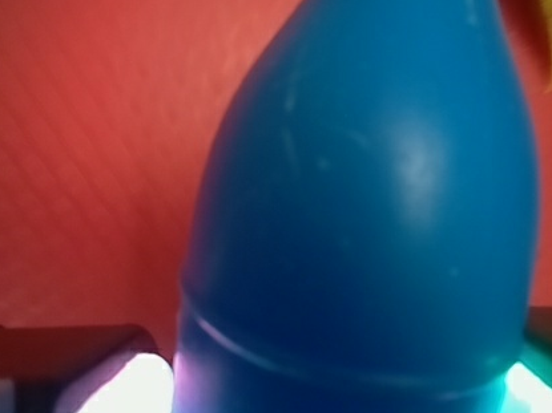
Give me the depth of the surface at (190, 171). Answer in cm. 14.7 centimeters.
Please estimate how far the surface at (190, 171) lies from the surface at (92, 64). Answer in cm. 4.5 centimeters.
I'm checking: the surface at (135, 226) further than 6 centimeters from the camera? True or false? True.
